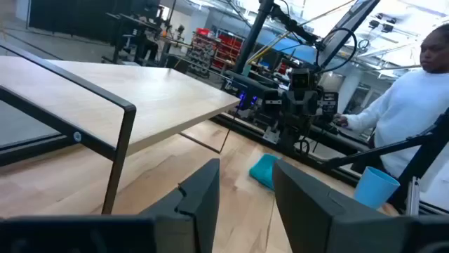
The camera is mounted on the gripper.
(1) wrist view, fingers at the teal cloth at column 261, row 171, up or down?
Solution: The gripper should go down.
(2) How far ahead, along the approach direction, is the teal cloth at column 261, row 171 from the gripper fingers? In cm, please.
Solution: Approx. 35.6 centimeters.
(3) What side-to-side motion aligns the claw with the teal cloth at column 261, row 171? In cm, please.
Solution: Roughly 6.8 centimeters to the right for the teal cloth at column 261, row 171.
